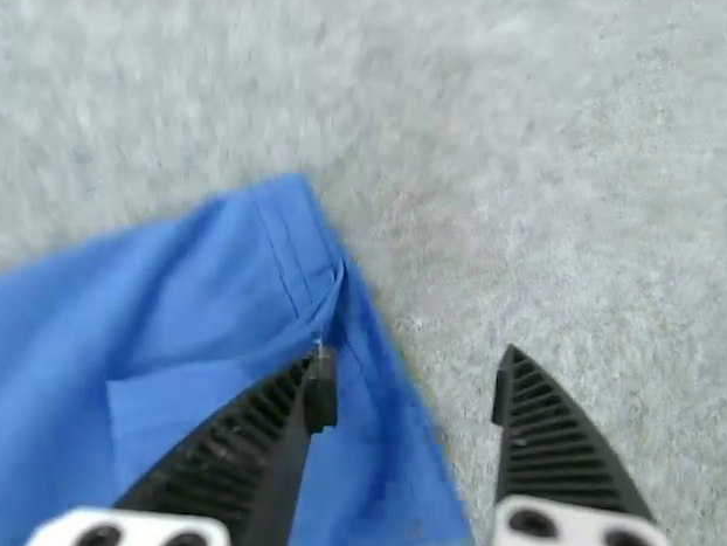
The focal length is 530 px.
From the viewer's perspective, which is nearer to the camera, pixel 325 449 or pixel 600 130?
pixel 325 449

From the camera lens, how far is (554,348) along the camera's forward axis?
265 mm

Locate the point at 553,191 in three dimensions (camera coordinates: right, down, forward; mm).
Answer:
(101, -44, 286)

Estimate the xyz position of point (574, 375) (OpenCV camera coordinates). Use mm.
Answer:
(104, 51, 266)

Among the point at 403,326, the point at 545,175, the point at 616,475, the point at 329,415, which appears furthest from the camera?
the point at 545,175

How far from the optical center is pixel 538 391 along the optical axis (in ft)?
0.37

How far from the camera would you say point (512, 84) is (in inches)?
11.50

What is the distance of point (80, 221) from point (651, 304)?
0.28m

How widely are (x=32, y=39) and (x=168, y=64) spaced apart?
0.05 metres

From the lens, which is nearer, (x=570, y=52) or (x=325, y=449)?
(x=325, y=449)

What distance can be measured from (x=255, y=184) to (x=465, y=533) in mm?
175

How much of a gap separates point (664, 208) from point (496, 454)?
0.589ft

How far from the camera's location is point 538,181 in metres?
0.28

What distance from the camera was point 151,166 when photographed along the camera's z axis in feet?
0.71

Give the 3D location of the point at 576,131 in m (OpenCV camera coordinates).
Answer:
(0.119, -0.079, 0.301)

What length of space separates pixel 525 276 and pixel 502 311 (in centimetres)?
2.4

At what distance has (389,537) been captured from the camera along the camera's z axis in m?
0.22

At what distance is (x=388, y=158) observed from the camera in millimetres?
255

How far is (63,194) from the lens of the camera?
0.665 ft

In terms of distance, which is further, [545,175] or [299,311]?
[545,175]

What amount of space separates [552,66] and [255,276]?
0.21 meters

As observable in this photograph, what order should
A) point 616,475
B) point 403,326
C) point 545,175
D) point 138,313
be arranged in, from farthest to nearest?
point 545,175
point 403,326
point 138,313
point 616,475

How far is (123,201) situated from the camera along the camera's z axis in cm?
20.9
